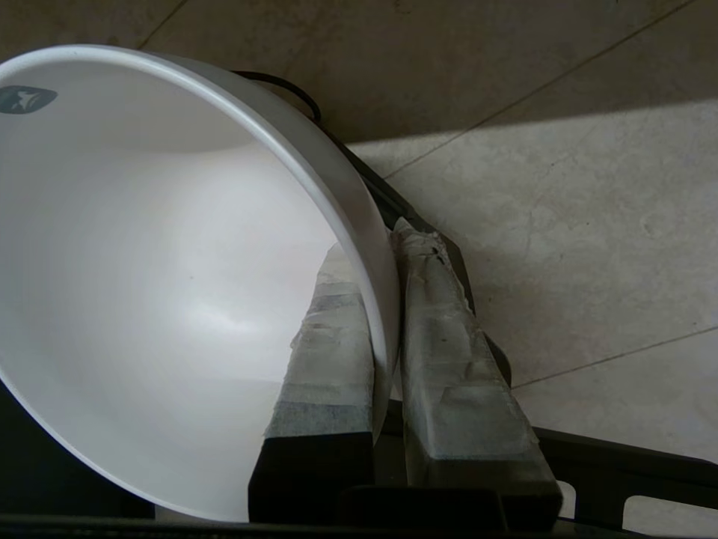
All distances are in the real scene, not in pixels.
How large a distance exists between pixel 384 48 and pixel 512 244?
27.7 cm

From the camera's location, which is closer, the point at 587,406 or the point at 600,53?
the point at 600,53

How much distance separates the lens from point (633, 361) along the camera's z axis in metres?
0.595

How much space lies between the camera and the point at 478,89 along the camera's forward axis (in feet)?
1.777

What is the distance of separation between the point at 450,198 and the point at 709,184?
10.42 inches

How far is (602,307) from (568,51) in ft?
0.960

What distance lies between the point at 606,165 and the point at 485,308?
219 millimetres

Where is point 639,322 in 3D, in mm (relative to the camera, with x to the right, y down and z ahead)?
(332, 62, 575)

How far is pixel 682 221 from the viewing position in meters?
0.523

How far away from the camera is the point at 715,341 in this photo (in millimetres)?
559

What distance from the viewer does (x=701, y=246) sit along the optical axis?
526 millimetres

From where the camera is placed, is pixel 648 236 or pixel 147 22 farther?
pixel 147 22

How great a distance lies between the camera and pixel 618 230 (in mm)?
545

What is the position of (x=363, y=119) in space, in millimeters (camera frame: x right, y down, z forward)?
(6, -185, 593)

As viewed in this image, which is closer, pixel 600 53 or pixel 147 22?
pixel 600 53

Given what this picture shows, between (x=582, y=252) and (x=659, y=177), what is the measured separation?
0.109 m

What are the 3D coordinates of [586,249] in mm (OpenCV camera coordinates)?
(263, -23, 564)

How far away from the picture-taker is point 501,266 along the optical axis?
602 millimetres

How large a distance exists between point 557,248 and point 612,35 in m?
0.227

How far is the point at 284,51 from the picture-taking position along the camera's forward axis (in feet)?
1.958

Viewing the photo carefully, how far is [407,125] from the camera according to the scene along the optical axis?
0.579m
